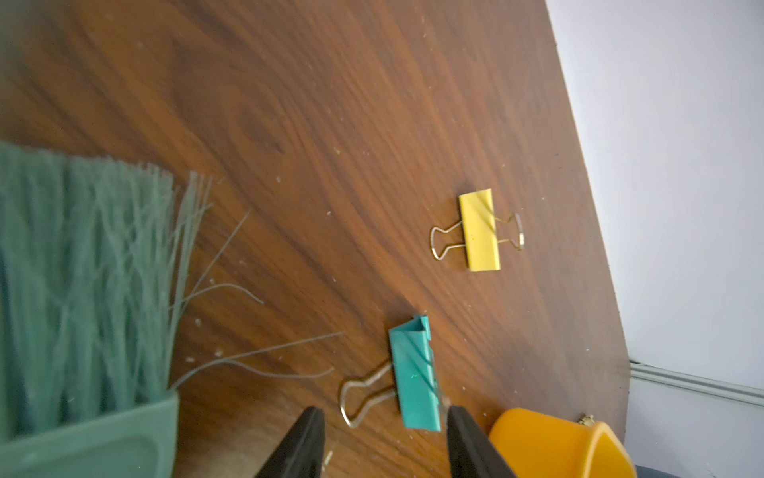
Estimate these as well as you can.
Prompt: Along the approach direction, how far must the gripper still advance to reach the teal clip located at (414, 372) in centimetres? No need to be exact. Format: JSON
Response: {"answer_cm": 4}

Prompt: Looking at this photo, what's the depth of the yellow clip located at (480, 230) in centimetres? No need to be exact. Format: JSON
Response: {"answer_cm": 18}

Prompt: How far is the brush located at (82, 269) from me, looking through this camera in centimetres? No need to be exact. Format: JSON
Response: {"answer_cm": 7}

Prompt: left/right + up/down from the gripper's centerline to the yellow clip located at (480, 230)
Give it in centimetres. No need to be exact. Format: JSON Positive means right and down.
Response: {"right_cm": 7, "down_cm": -2}

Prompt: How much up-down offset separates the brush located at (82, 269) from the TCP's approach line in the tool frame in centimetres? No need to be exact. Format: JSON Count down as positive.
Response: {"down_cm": -5}

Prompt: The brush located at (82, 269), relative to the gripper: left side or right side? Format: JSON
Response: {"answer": "left"}

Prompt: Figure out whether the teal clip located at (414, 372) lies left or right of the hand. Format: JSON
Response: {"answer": "right"}

